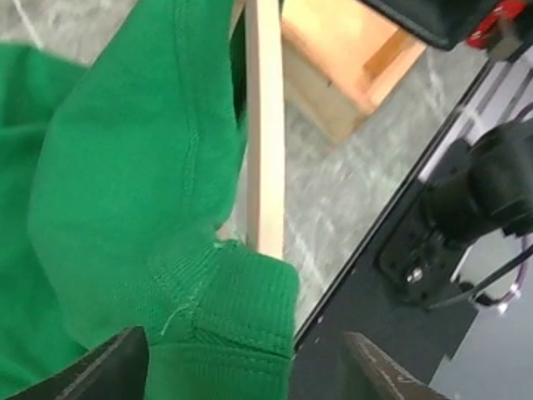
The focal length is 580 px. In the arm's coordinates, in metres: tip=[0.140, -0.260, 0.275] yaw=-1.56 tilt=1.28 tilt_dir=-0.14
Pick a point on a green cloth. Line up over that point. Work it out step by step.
Green cloth: at (58, 204)
Spot straight below the gripper: (242, 342)
Error right in the picture ≈ -0.045 m
Error up in the picture ≈ 0.063 m
Picture right, in the arm's axes = (cos(yaw), sin(yaw)) = (cos(-1.56), sin(-1.56)) = (0.011, -1.000)
Picture up, in the arm's axes = (-sin(yaw), cos(yaw)) = (1.000, 0.011)
Move = error right × picture right + error up × picture up = -0.045 × (0.011, -1.000) + 0.063 × (1.000, 0.011) = (0.063, 0.046) m
New position = tip + move = (0.140, -0.260) + (0.063, 0.046) = (0.203, -0.214) m
Length of the move = √(0.063² + 0.046²) = 0.078 m
Lined up before moving (within 0.02 m)? 0.078 ≥ 0.02, so no
